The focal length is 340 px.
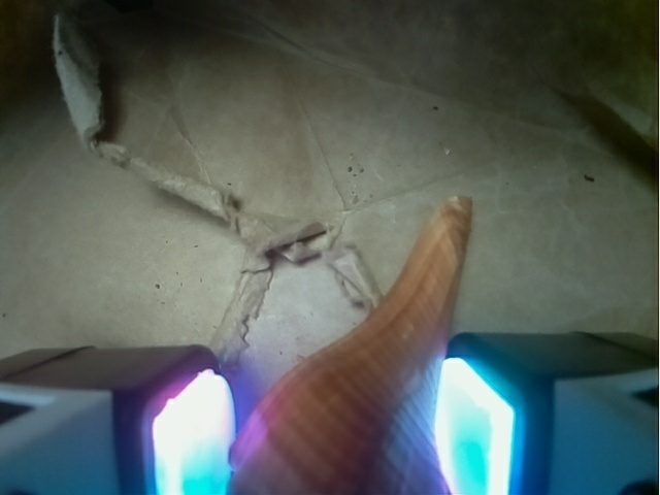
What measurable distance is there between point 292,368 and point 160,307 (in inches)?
1.17

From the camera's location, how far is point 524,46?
7.5 cm

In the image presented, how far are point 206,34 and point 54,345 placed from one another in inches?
3.32

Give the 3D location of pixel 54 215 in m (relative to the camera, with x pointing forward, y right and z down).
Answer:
(0.076, -0.061, -0.009)

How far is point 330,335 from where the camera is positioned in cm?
6.5

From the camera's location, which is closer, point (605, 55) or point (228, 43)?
point (605, 55)

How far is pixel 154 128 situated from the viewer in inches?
2.83

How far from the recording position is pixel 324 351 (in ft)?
0.210

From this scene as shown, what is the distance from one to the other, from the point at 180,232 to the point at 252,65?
4.7cm

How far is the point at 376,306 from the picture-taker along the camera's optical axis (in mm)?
66

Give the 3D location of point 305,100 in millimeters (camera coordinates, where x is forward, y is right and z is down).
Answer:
(82, -2, -37)

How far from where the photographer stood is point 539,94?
7.7cm

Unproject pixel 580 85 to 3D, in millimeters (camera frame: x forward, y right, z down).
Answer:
(71, 60, -38)

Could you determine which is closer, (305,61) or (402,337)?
(402,337)

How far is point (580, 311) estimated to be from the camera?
0.202ft

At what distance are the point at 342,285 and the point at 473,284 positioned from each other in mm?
26

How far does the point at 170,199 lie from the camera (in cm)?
7.6

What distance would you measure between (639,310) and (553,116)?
4.7 cm

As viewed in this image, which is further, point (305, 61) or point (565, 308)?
point (305, 61)

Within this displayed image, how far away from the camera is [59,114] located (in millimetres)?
84
